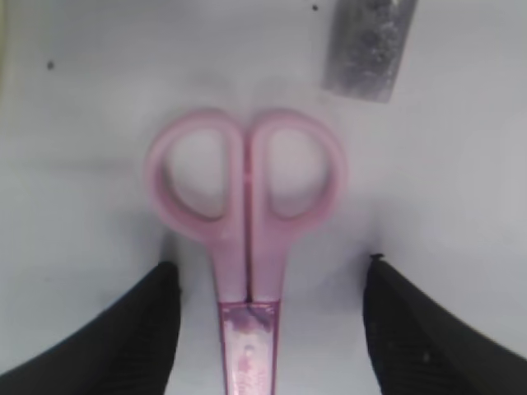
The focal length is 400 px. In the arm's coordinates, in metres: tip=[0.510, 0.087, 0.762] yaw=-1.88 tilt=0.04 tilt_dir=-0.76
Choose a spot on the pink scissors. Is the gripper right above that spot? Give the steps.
Pink scissors: pixel (248, 242)
Where the gripper would land: (271, 291)
Error right in the picture ≈ -0.008 m
Error up in the picture ≈ 0.017 m
Picture right, in the arm's axes = (cos(yaw), sin(yaw)) = (cos(-1.88), sin(-1.88)) = (-0.304, -0.953)
Picture up, in the arm's axes = (-sin(yaw), cos(yaw)) = (0.953, -0.304)
Move = error right × picture right + error up × picture up = -0.008 × (-0.304, -0.953) + 0.017 × (0.953, -0.304) = (0.019, 0.002) m
New position = tip + move = (0.510, 0.087) + (0.019, 0.002) = (0.529, 0.089) m
Length of the move = √(0.019² + 0.002²) = 0.019 m
Lined up (within 0.02 m)? 0.019 < 0.02, so yes
